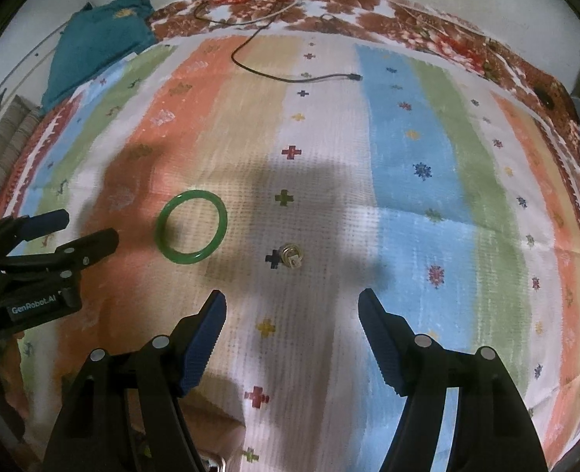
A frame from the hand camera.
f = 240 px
Give the depth of the surface at (x=93, y=220) relative to the camera. A rough figure will do. around 0.21m
Give the depth of the surface at (x=421, y=80) relative to the camera. A rough figure will do. around 0.31m
Give the depth of the surface at (x=410, y=151) relative to the camera. A rough figure will do. around 0.23m
Give the depth of the surface at (x=193, y=182) relative to the camera. A rough figure will do. around 0.22m
Give the depth of the surface at (x=106, y=192) relative to the camera. A rough figure will do. around 0.22m
Give the depth of the surface at (x=371, y=77) relative to the camera. A rough figure will do. around 0.30m
